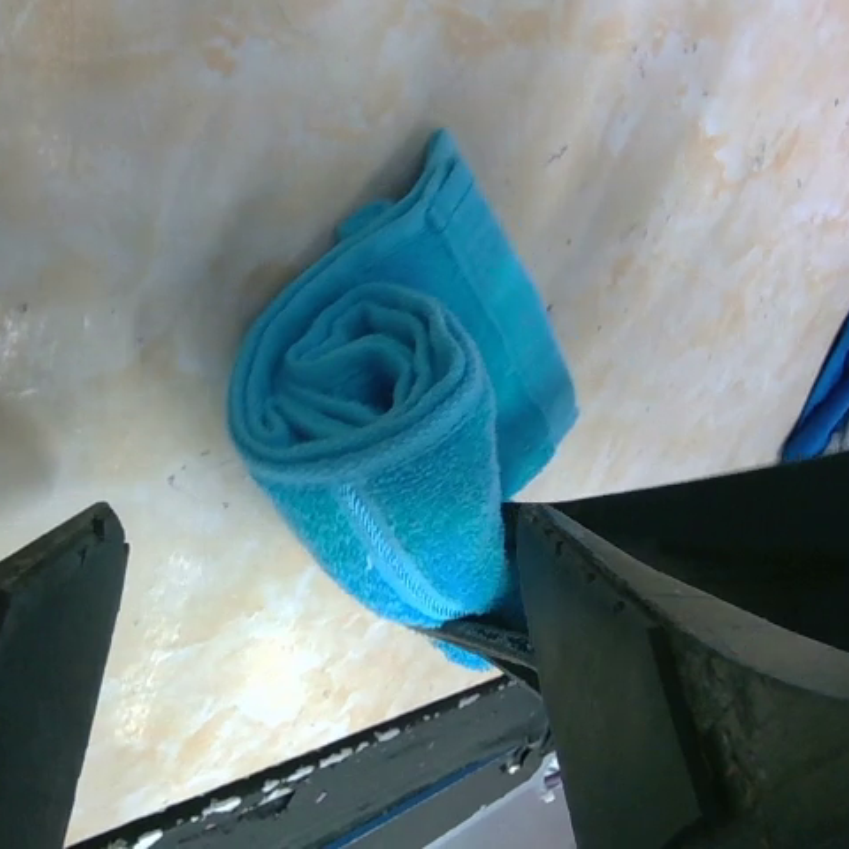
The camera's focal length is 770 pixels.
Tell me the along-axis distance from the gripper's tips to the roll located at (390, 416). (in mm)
20

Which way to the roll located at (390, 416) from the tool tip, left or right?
right

